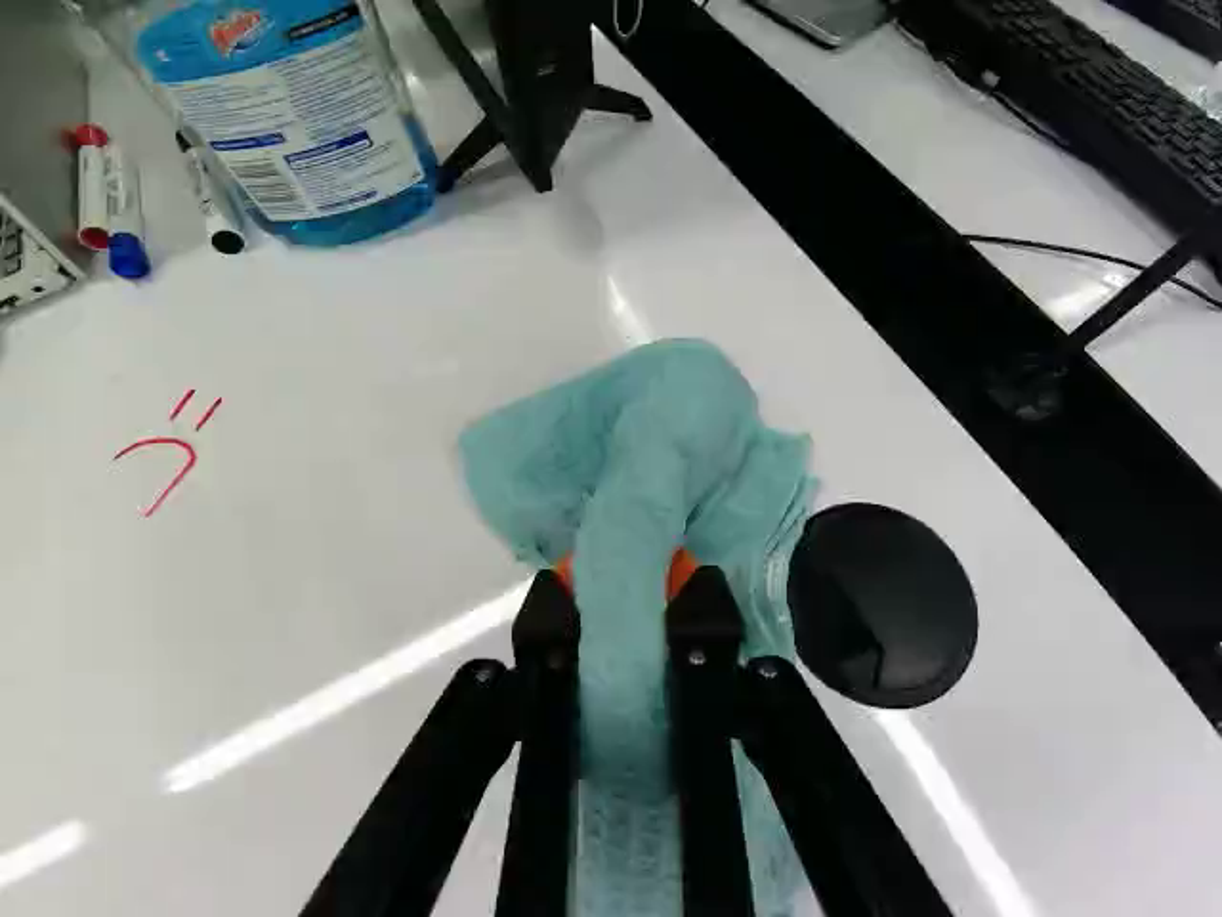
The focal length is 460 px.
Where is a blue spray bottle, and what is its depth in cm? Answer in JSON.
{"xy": [296, 125], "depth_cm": 21.6}
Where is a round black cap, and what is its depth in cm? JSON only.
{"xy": [883, 604], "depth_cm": 20.7}
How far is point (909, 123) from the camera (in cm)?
31.3
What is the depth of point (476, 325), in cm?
26.2
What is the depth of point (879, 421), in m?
0.241
